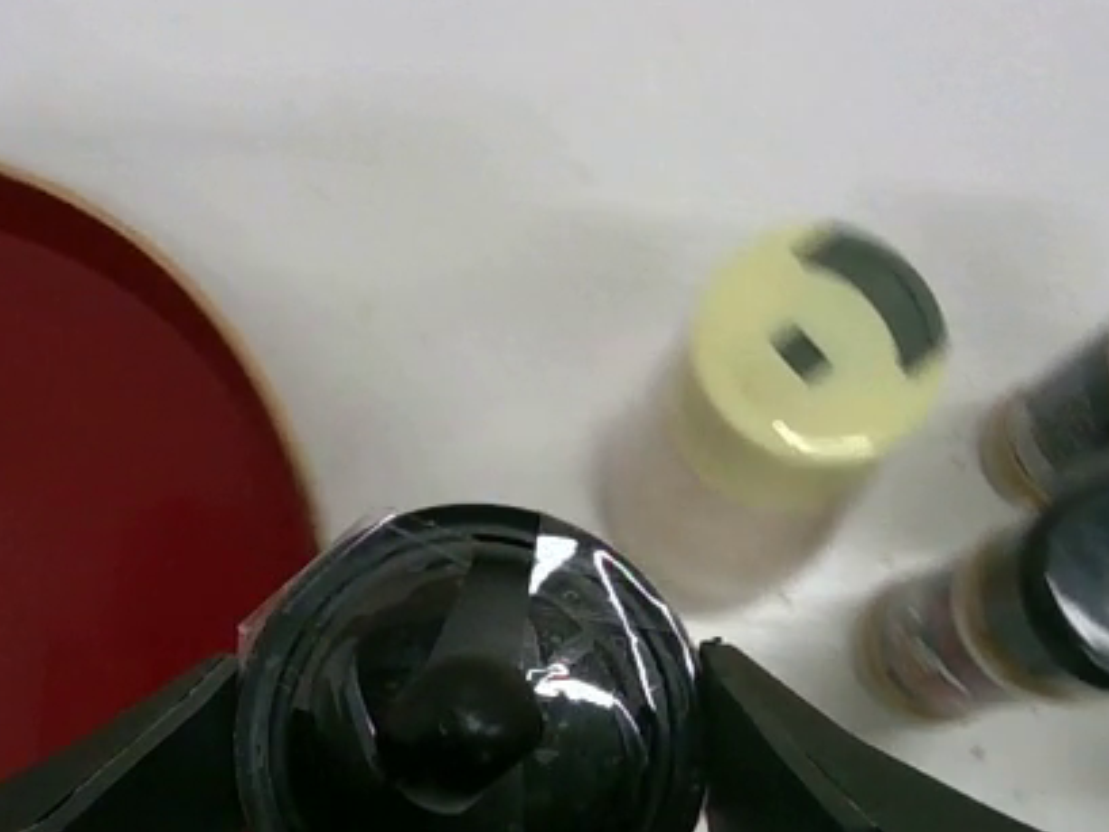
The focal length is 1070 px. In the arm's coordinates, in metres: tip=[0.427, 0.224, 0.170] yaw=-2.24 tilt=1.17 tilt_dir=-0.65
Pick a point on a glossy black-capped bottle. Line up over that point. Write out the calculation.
Glossy black-capped bottle: at (465, 760)
Going straight down, the gripper lands at: (473, 676)
Gap right in the image ≈ 0.002 m
Gap up in the image ≈ -0.016 m
Image right, in the arm's axes = (cos(yaw), sin(yaw)) = (cos(-2.24), sin(-2.24)) = (-0.620, -0.784)
Image up, in the arm's axes = (-sin(yaw), cos(yaw)) = (0.784, -0.620)
Move = gap right * image right + gap up * image up = 0.002 * (-0.620, -0.784) + (-0.016) * (0.784, -0.620) = (-0.014, 0.008) m
Goal = tip + move = (0.427, 0.224) + (-0.014, 0.008) = (0.413, 0.232) m
Distance to move = sqrt((-0.014)^2 + 0.008^2) = 0.016 m
Lined up to begin with (within 0.02 m)? 0.016 < 0.02, so yes
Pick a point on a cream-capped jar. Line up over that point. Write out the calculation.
Cream-capped jar: at (790, 380)
Going straight down, the gripper lands at: (473, 676)
Gap right in the image ≈ 0.054 m
Gap up in the image ≈ 0.057 m
Image right, in the arm's axes = (cos(yaw), sin(yaw)) = (cos(-2.24), sin(-2.24)) = (-0.620, -0.784)
Image up, in the arm's axes = (-sin(yaw), cos(yaw)) = (0.784, -0.620)
Move = gap right * image right + gap up * image up = 0.054 * (-0.620, -0.784) + 0.057 * (0.784, -0.620) = (0.011, -0.078) m
Goal = tip + move = (0.427, 0.224) + (0.011, -0.078) = (0.438, 0.146) m
Distance to move = sqrt(0.011^2 + (-0.078)^2) = 0.079 m
Lined up to begin with (within 0.02 m)? 0.079 >= 0.02, so no
